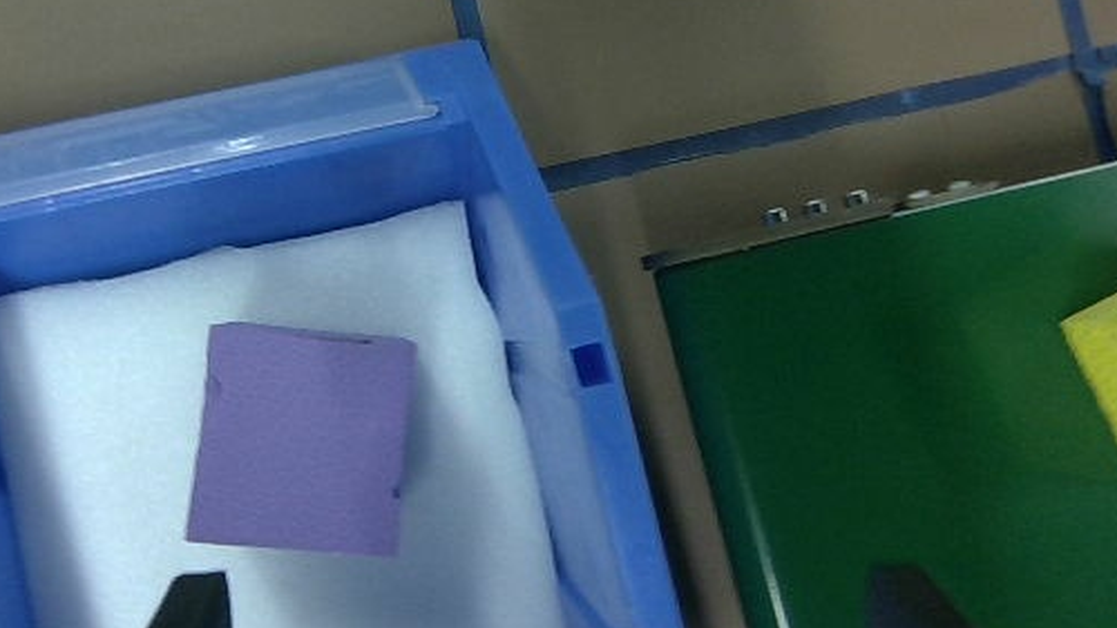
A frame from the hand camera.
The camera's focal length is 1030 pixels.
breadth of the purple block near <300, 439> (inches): 2.2
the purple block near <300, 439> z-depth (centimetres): 29.1
